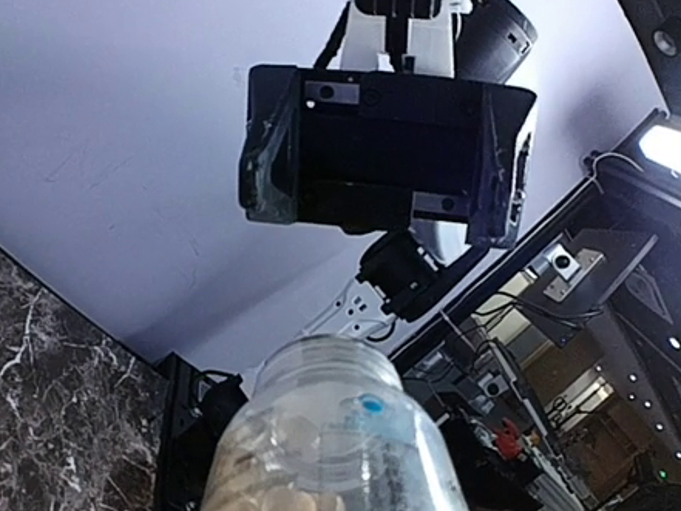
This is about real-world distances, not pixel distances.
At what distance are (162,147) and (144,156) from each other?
0.030 metres

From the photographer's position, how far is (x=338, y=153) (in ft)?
0.758

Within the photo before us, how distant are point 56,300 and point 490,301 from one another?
695 millimetres

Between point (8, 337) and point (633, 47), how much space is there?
1.020 metres

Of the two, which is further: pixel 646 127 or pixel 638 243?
pixel 646 127

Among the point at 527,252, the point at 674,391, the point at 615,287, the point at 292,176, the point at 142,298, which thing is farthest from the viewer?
the point at 674,391

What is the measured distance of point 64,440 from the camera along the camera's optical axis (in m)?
0.498

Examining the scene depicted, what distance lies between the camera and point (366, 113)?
0.216 meters

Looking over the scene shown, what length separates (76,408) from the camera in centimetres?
55.2

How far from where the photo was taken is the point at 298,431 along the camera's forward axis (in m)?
0.086

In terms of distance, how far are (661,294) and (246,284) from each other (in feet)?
18.113

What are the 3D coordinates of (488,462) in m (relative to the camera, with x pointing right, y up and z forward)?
(1.048, -1.441, 3.430)

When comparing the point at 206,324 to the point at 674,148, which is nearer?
the point at 674,148

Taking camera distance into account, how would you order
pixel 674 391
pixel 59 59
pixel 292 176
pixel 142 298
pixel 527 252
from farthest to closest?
pixel 674 391
pixel 527 252
pixel 142 298
pixel 59 59
pixel 292 176

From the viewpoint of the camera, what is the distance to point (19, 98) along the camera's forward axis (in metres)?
0.621

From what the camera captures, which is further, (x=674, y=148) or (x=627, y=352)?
(x=627, y=352)

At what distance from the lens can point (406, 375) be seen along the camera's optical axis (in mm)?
900

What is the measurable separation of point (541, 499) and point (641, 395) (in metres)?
2.789

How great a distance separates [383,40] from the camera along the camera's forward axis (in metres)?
0.218

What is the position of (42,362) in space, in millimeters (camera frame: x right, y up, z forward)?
(-357, -126, 558)

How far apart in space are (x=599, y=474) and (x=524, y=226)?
523.6 cm

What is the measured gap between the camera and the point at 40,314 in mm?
616

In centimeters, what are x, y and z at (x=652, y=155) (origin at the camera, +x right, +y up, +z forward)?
(44.1, 14.4, 65.4)
